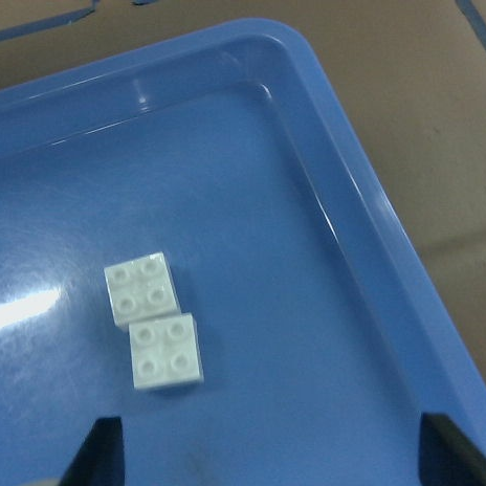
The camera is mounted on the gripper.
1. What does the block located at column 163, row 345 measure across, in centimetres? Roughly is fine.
roughly 3 centimetres
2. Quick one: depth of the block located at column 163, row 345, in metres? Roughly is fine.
roughly 0.24 metres
